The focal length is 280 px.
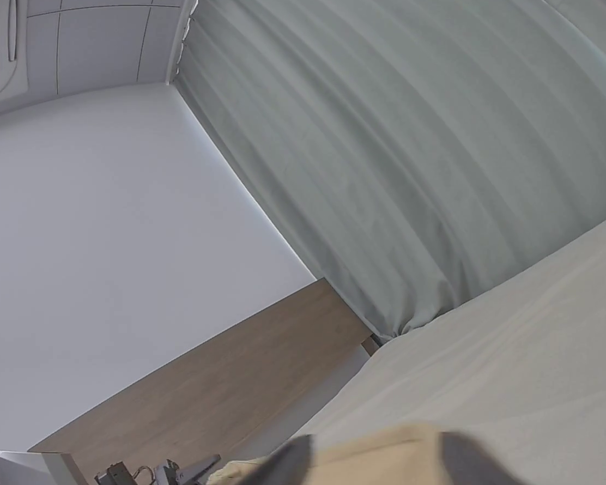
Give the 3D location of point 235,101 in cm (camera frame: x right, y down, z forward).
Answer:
(-41.1, -80.9, 160.3)

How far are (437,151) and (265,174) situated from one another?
0.947 m

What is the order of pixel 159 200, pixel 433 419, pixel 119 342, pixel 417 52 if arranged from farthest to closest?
pixel 159 200 → pixel 119 342 → pixel 417 52 → pixel 433 419

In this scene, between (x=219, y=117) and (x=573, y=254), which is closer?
(x=573, y=254)

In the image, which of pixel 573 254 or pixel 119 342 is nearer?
pixel 573 254

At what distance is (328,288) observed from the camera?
1.442 meters

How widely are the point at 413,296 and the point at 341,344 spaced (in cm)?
40.7

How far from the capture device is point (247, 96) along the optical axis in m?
1.519

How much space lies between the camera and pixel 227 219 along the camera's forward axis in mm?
1570

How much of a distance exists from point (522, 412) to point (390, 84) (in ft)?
3.454

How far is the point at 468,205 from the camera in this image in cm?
85.5

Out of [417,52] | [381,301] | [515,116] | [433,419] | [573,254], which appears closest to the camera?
[433,419]

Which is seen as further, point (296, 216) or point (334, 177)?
point (296, 216)

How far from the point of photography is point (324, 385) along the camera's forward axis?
1.111 m

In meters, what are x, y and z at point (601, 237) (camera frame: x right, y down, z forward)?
(0.702, -0.045, 0.443)

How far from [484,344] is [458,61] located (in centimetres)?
84.6

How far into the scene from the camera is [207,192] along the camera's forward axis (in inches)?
64.28

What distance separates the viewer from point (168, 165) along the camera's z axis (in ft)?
5.387

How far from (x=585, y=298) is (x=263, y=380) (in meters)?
1.074

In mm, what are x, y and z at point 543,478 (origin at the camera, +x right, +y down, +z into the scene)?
(188, 190, 123)

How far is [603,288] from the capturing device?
286mm

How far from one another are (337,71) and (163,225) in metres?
1.056

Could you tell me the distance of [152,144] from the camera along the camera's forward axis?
1695 mm
